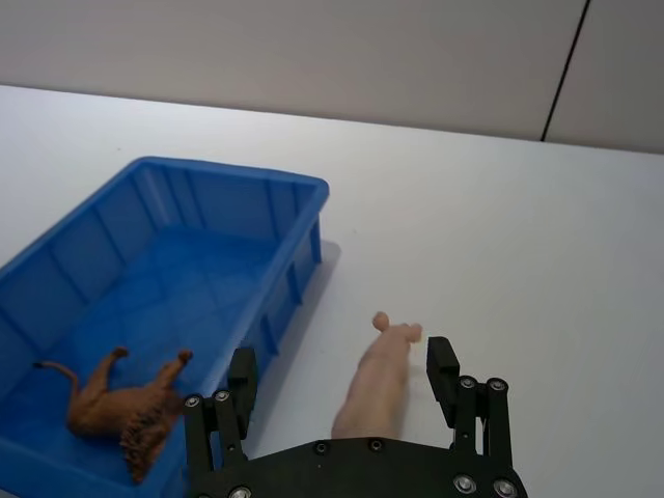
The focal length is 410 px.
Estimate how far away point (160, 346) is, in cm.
29.4
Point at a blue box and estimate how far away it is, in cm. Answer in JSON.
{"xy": [194, 254], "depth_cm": 36.2}
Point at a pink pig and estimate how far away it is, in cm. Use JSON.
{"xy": [369, 414], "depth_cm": 20.3}
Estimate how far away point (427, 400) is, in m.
0.258
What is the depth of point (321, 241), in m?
0.373
